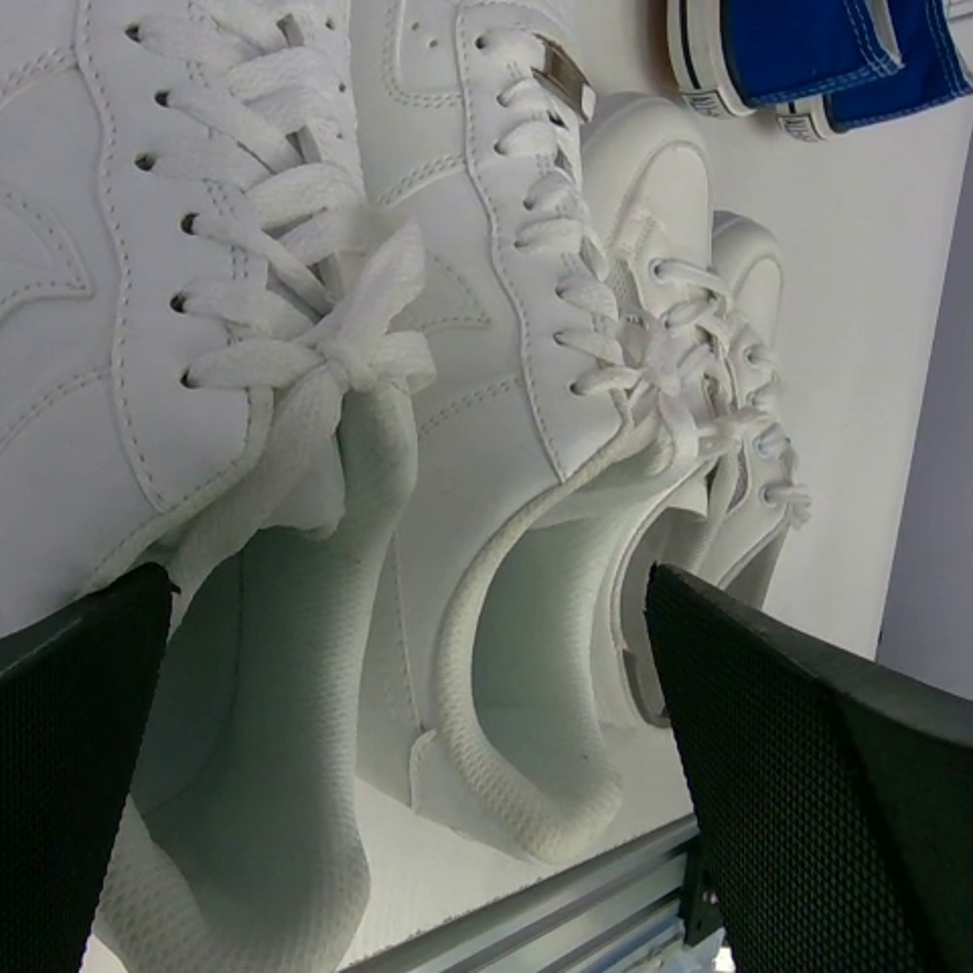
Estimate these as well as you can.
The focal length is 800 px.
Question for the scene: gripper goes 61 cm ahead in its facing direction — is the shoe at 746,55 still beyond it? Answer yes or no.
No
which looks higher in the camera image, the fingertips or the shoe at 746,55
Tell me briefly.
The shoe at 746,55 is higher in the camera image.
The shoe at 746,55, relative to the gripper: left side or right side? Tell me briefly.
Compared with the jaws, the shoe at 746,55 is off to the right.
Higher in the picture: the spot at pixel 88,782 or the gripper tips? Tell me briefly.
In the picture, the gripper tips appear higher than the spot at pixel 88,782.
